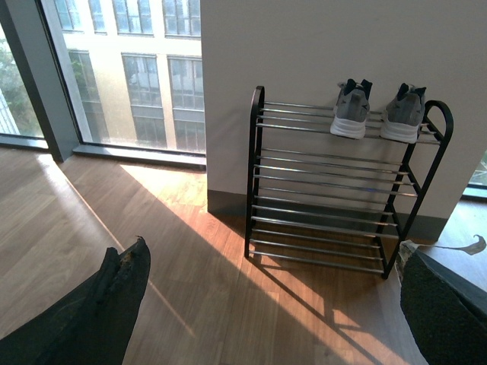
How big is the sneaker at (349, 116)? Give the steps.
Real size ≈ 12.4 cm
Edges: (346, 136), (356, 83)
Size in pixels = √((356 - 346)² + (136 - 83)²) = 54 px
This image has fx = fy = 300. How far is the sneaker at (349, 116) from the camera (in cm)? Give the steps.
Distance = focal length × real size / size in pixels = 300 × 12.4 / 54 = 68.9 cm
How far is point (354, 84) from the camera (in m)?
0.71
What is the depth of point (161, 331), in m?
0.81
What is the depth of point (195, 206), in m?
1.25
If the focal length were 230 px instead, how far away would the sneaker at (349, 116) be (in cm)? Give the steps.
Distance = focal length × real size / size in pixels = 230 × 12.4 / 54 = 52.8 cm
